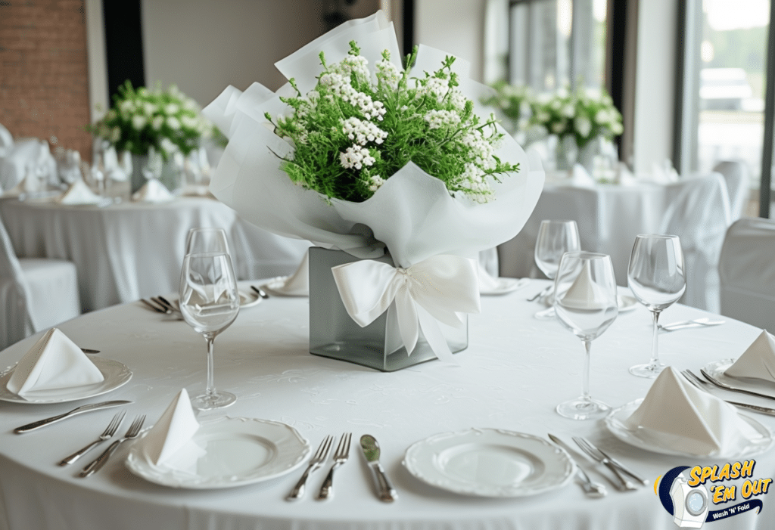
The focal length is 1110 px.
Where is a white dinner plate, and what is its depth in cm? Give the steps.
Location: (225, 455)
Edges: (129, 469), (308, 442)
Apparent span = sqrt((308 - 129)^2 + (469 - 442)^2) = 181 px
Actual span ≈ 20.4 cm
Depth = focal length * actual span / apparent span = 1110 * 20.4 / 181 = 125.1 cm
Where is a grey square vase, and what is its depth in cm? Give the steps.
Location: (356, 336)
Edges: (309, 293), (430, 360)
Apparent span = sqrt((430 - 309)^2 + (360 - 293)^2) = 138 px
Actual span ≈ 20.0 cm
Depth = focal length * actual span / apparent span = 1110 * 20.0 / 138 = 160.9 cm
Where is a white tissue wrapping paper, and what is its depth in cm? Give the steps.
Location: (393, 204)
Edges: (203, 111), (524, 223)
Apparent span = sqrt((524 - 203)^2 + (223 - 111)^2) = 340 px
Actual span ≈ 46.9 cm
Depth = focal length * actual span / apparent span = 1110 * 46.9 / 340 = 153.1 cm
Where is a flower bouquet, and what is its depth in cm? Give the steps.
Location: (378, 188)
Edges: (309, 45), (455, 349)
Apparent span = sqrt((455 - 309)^2 + (349 - 45)^2) = 337 px
Actual span ≈ 46.5 cm
Depth = focal length * actual span / apparent span = 1110 * 46.5 / 337 = 153.2 cm
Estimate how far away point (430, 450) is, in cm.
127.0
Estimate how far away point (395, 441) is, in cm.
132.3
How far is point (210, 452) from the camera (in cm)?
127.6
